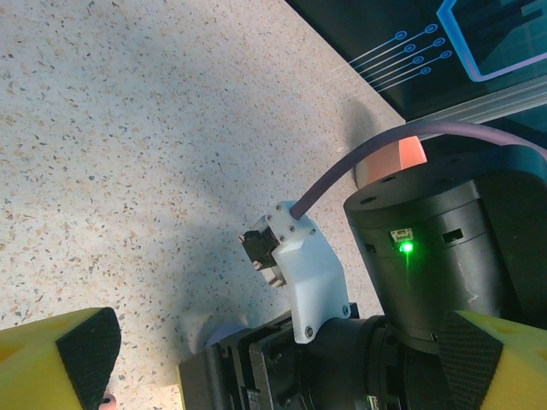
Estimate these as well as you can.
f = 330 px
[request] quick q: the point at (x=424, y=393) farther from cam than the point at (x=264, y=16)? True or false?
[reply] False.
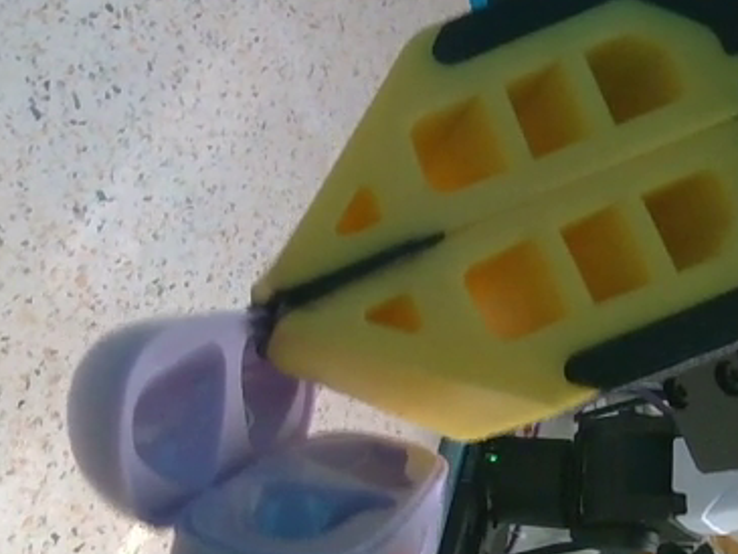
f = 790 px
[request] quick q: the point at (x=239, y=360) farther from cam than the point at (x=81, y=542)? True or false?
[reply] False.
